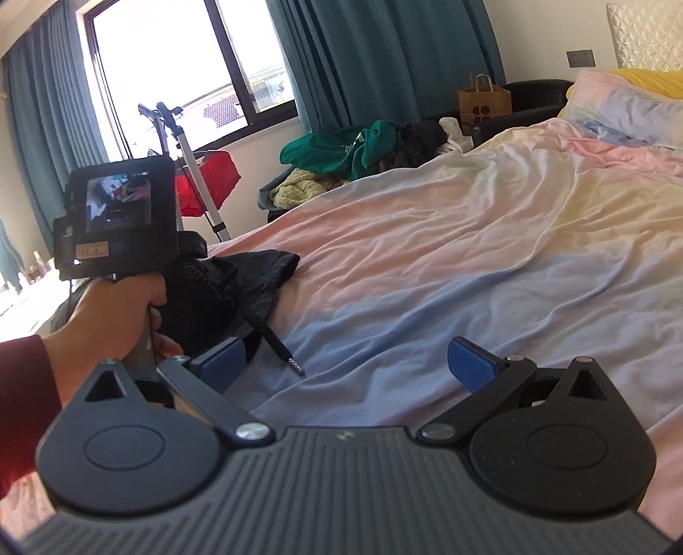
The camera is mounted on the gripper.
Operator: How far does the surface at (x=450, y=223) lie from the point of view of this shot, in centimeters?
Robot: around 45.4 centimeters
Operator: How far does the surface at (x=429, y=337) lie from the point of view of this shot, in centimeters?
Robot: around 26.2 centimeters
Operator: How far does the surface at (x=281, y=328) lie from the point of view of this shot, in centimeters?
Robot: around 34.9 centimeters
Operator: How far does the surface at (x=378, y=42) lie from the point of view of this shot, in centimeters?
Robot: around 143.3 centimeters
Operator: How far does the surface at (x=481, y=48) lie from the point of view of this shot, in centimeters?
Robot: around 155.1 centimeters
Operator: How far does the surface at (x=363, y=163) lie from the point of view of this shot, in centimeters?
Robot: around 130.5 centimeters
